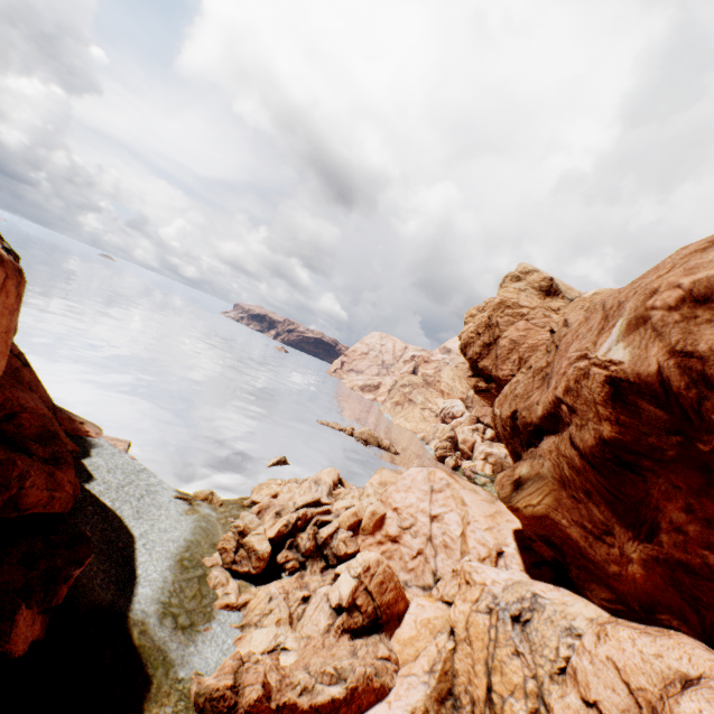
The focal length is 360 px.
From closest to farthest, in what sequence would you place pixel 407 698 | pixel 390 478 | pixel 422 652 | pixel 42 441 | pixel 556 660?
pixel 556 660
pixel 407 698
pixel 422 652
pixel 42 441
pixel 390 478

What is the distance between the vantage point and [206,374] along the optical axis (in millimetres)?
70310

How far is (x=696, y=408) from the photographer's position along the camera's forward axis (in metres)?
10.4

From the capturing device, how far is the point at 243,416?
55.2 m

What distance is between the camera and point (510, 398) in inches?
865

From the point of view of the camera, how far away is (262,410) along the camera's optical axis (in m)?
62.4

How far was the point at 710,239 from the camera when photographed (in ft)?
41.4

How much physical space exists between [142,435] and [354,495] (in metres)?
23.2

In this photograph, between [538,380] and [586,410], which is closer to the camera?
[586,410]

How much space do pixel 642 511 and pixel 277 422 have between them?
52696mm

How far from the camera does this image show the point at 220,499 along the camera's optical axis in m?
30.1

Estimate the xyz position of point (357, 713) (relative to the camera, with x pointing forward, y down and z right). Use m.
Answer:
(16.09, 16.00, 0.01)

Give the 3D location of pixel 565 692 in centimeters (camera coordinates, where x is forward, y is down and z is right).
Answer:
(1281, 1199, 746)

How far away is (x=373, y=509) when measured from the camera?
25393mm

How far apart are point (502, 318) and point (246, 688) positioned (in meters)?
49.2

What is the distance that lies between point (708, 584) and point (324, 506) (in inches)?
833

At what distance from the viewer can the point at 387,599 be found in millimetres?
19456

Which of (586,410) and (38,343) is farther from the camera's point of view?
(38,343)

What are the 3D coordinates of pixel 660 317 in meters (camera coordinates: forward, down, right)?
(11.24, -1.22, 9.54)

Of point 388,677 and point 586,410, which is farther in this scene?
point 388,677

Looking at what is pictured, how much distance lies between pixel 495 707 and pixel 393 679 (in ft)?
16.3

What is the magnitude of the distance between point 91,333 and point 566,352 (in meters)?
75.2

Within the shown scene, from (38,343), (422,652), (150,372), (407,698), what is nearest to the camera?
(407,698)
